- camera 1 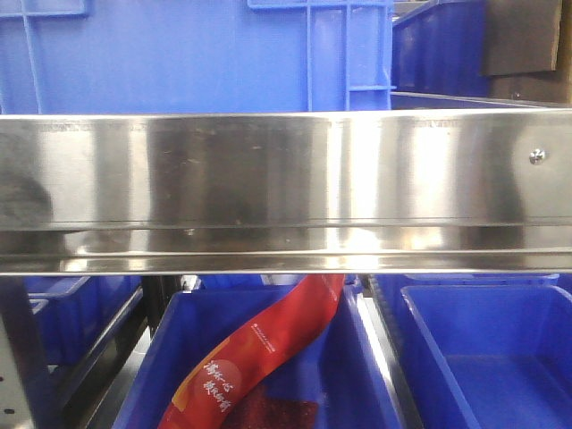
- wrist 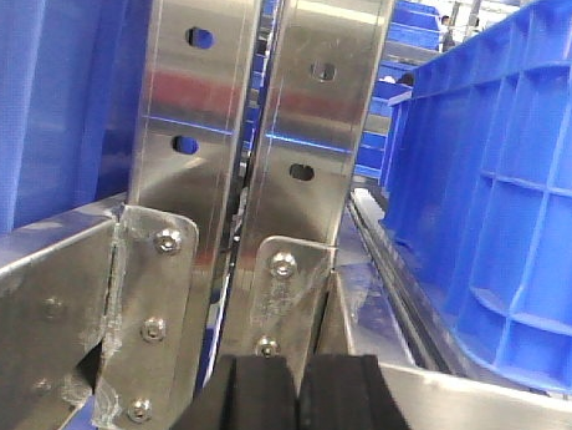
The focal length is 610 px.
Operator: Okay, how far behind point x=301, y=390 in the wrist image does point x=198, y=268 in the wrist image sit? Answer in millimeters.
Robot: around 210 mm
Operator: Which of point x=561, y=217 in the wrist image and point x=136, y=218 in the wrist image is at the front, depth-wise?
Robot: point x=561, y=217 in the wrist image
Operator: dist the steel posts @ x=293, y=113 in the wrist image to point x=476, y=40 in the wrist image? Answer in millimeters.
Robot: around 151 mm
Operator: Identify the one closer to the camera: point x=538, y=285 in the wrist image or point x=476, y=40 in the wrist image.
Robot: point x=538, y=285 in the wrist image
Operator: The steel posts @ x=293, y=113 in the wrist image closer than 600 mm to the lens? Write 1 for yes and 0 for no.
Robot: 1
